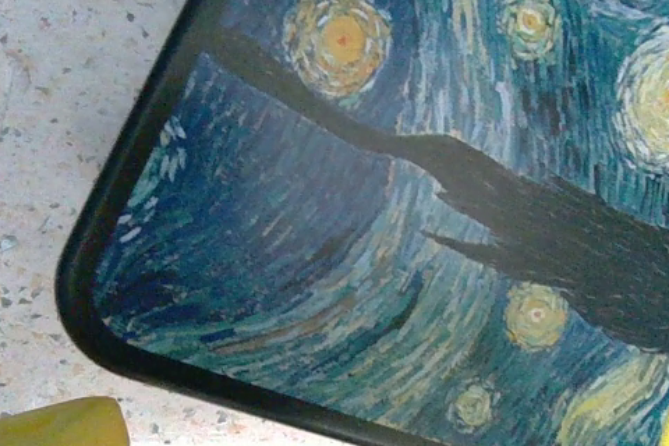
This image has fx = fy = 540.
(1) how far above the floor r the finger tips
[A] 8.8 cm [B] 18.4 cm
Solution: A
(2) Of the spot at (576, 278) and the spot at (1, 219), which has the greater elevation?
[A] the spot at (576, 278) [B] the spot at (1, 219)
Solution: A
